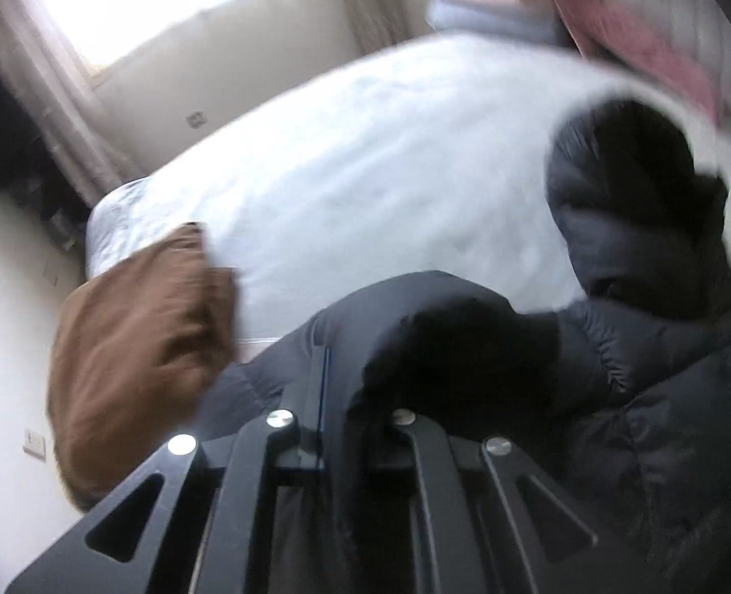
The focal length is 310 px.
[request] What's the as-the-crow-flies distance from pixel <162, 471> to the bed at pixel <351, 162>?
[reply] Approx. 50.6 cm
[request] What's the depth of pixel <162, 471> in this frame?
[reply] Approx. 5.4 cm
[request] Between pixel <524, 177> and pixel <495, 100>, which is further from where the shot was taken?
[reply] Pixel <495, 100>
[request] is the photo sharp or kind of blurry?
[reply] kind of blurry
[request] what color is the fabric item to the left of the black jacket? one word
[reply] brown
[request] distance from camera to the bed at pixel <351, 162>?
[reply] Approx. 48.5 cm
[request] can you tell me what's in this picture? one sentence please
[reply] a gripper is over a black puffer jacket beside some folded brown fabric, with a pale bed and a bright window behind them.
